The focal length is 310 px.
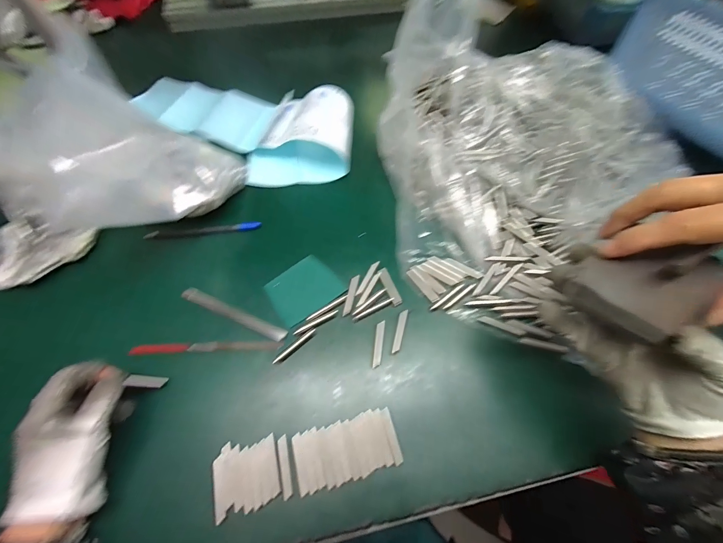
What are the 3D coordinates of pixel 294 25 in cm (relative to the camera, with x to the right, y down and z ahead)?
(-15.4, -56.6, 70.4)

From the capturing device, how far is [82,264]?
389 millimetres

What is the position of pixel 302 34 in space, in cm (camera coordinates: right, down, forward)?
(-14.0, -55.5, 71.9)

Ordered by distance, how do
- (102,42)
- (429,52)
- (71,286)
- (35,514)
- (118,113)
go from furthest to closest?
(102,42) > (429,52) > (71,286) > (118,113) > (35,514)

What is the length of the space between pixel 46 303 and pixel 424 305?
45.4cm

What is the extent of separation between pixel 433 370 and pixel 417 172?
25.9 centimetres

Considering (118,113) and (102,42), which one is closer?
(118,113)

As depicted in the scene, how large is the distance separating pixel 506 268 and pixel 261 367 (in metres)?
0.302

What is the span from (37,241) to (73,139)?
0.626 ft

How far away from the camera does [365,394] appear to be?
31.3 centimetres

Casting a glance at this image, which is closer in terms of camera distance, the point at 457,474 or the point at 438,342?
the point at 457,474

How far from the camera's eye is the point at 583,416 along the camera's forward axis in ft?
0.997

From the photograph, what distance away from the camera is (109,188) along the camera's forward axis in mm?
284

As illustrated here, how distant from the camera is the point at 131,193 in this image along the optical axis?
30.4 cm

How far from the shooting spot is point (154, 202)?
12.91 inches

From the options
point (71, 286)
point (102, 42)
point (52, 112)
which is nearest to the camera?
point (52, 112)

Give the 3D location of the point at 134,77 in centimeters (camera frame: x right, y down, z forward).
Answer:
(-50.7, -43.4, 68.5)

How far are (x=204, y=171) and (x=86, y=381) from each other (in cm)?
24.6

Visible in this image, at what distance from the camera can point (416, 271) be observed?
375mm

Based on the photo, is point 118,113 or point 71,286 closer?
point 118,113

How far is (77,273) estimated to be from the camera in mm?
387

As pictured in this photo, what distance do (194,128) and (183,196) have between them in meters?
0.194

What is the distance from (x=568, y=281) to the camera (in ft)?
0.774
